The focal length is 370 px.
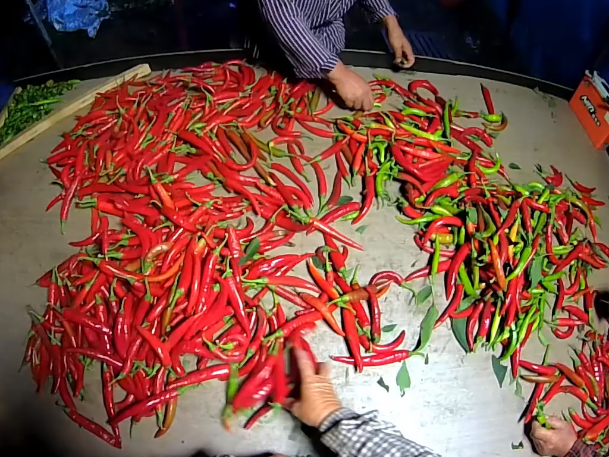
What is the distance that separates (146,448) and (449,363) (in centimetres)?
59.0

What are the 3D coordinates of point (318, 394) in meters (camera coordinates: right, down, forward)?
(0.031, 0.255, 0.528)

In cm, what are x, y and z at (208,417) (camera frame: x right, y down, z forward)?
(-15.6, 34.0, 57.8)

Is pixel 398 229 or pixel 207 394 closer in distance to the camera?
pixel 207 394

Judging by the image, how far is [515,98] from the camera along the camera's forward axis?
3.330 ft

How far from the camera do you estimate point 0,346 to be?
567 mm

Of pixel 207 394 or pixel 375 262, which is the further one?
pixel 375 262

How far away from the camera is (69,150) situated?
82.7 cm

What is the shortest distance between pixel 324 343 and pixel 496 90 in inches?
37.43

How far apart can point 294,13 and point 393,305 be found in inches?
25.83

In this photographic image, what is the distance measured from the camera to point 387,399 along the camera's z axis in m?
0.61

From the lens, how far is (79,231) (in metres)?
0.73

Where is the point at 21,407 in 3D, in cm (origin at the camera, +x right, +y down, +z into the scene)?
(-55.0, 37.9, 51.3)

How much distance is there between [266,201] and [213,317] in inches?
10.79

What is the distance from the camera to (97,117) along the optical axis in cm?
85.3

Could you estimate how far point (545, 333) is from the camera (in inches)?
26.47

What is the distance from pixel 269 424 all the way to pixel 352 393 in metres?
0.16

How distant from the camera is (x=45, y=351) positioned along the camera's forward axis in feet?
1.90

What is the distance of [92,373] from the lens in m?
0.58

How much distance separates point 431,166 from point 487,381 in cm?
48.8
